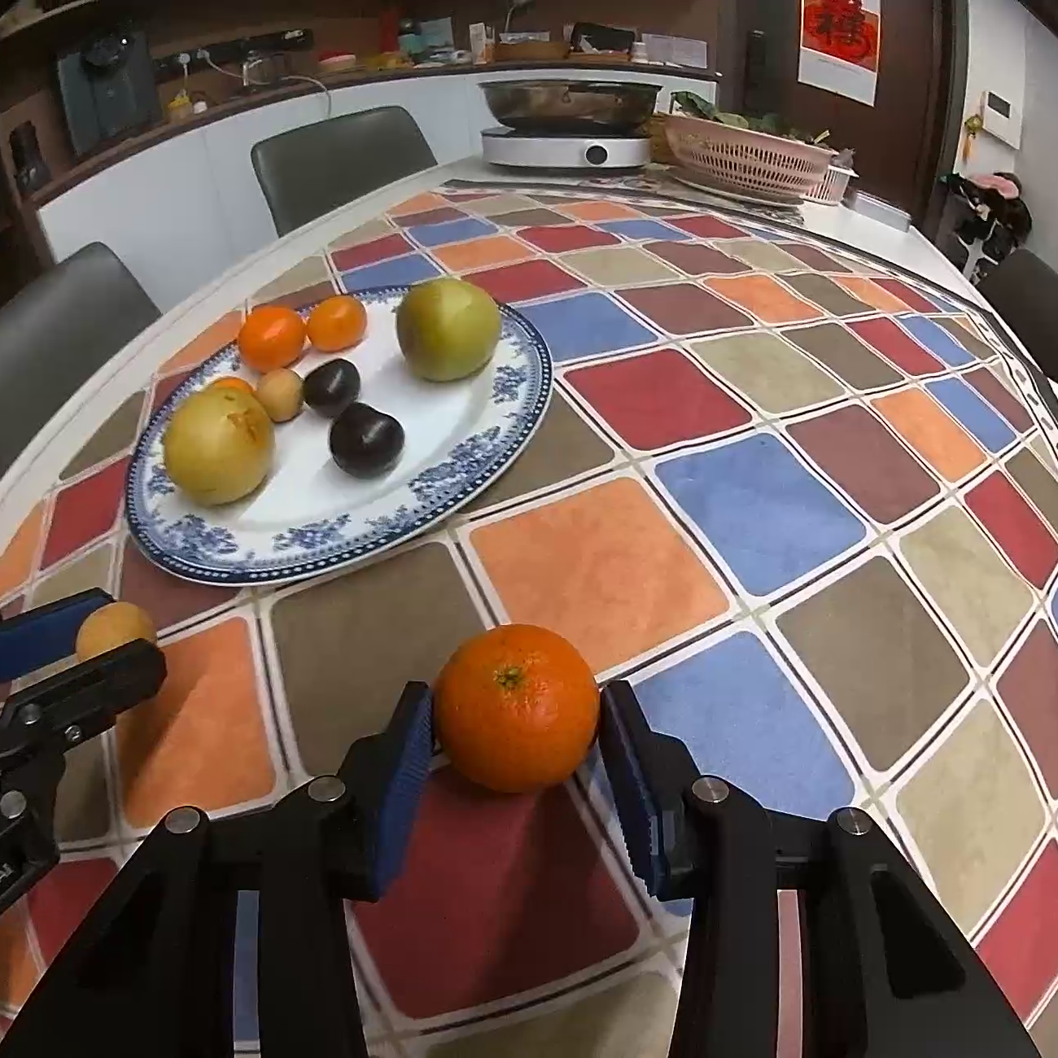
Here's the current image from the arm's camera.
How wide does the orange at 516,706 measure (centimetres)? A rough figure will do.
4 centimetres
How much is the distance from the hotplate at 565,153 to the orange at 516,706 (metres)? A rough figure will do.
0.67 metres
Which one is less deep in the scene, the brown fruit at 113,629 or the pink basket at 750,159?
the brown fruit
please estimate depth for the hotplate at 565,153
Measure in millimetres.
478 millimetres
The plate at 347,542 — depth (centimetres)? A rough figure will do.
16 centimetres
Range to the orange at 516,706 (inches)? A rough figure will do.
4 inches
